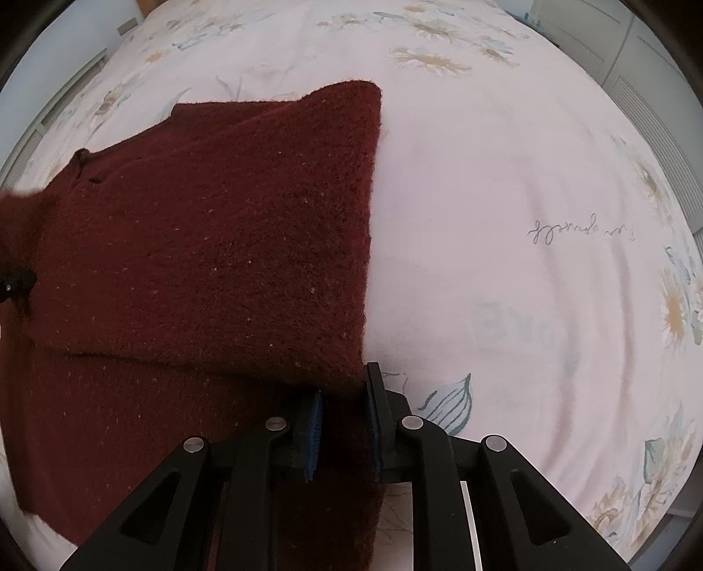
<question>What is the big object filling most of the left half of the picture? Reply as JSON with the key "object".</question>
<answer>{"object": "dark red cloth"}</answer>
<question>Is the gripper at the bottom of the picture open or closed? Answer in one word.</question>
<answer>Open</answer>
<question>Compared to the point at (x=299, y=264), how much farther from the lens is the pale floral-printed cotton bedspread @ (x=505, y=176)? A rough figure will do.</question>
<answer>The pale floral-printed cotton bedspread @ (x=505, y=176) sits 3 cm further back.</answer>
<question>Tell me the distance between the pale floral-printed cotton bedspread @ (x=505, y=176) and the point at (x=455, y=89). A rough figure will do.</question>
<answer>It's about 10 cm.</answer>
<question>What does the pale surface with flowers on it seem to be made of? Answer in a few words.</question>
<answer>Thin woven fabric</answer>
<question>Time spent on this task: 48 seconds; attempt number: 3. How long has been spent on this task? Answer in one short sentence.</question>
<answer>48 seconds have been spent on this task.</answer>
<question>closer to camera: the point at (x=455, y=89) or the point at (x=269, y=384)?</question>
<answer>Closer: the point at (x=269, y=384)</answer>
